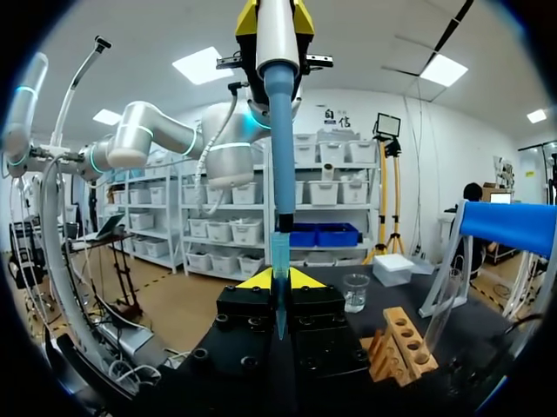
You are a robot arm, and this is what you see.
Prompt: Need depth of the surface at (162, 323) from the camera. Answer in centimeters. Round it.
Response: 105 cm

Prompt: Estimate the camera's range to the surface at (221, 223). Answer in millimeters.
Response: 1913 mm

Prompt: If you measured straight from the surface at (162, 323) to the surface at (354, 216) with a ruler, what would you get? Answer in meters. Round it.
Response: 2.46 m

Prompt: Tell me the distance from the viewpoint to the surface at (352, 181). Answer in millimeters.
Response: 1692 mm

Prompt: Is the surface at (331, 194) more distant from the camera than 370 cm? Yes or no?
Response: no

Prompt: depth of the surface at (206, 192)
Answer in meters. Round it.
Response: 2.12 m

